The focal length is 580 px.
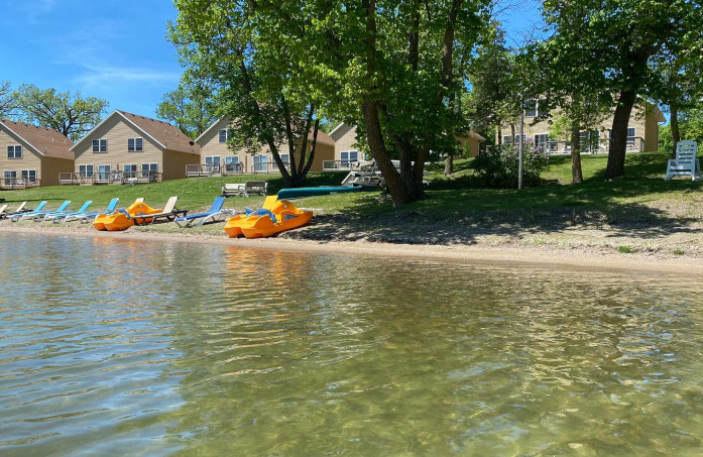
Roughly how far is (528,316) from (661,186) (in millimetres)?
17399

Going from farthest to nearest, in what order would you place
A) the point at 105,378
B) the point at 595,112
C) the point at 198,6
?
the point at 595,112 > the point at 198,6 > the point at 105,378

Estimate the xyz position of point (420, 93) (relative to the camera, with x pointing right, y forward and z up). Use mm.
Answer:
(2661, 22607, 5229)

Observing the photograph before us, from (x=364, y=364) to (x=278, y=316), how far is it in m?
2.54

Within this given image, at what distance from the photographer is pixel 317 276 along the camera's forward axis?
38.5ft

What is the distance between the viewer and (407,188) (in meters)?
25.5

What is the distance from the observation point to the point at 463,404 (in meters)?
4.21

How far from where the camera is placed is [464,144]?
168ft

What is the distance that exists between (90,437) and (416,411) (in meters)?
2.14

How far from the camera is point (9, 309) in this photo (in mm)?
7977

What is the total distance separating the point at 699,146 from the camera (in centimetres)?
5098

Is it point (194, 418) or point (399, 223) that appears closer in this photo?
point (194, 418)

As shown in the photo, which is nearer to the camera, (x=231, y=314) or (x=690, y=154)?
(x=231, y=314)

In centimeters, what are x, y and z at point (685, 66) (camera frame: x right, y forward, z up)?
(1323, 2295, 643)

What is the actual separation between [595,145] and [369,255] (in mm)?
26615

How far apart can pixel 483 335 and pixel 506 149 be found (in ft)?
92.5

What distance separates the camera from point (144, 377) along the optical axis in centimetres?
484

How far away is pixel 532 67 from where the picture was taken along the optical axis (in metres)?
25.3

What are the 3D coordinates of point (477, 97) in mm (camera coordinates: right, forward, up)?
(9225, 42586, 9578)

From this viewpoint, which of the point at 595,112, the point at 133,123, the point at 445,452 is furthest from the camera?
the point at 133,123

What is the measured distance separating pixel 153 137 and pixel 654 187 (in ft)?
165

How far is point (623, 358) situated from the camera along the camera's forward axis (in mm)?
5399

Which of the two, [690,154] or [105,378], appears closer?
[105,378]
